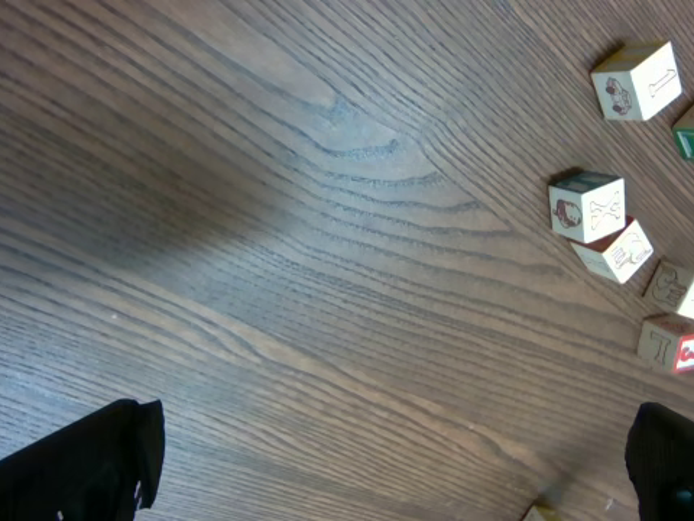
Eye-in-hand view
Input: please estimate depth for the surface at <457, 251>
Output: About 27.0 centimeters.
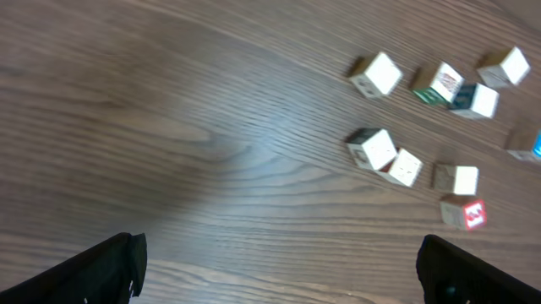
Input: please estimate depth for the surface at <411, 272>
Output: About 32.8 centimeters.
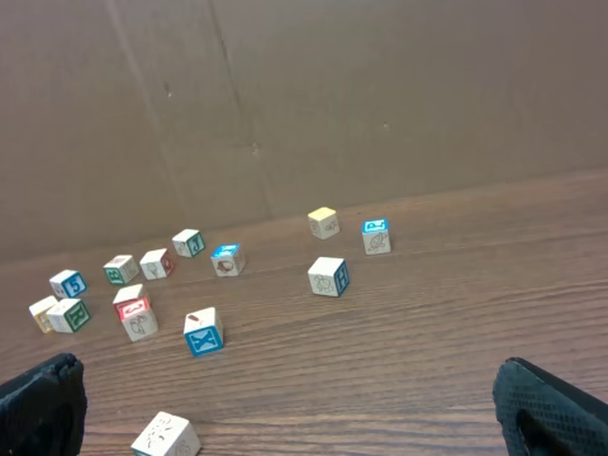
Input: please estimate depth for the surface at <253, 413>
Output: About 32.3 centimeters.
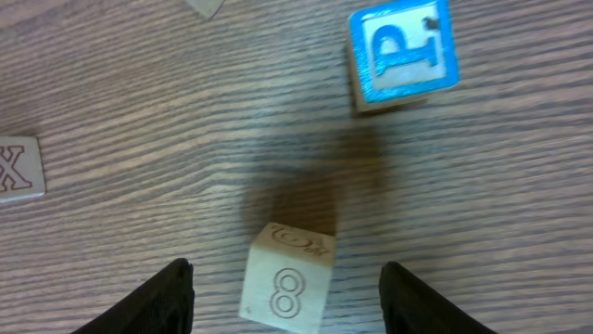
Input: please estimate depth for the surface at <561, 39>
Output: About 11.5 centimeters.
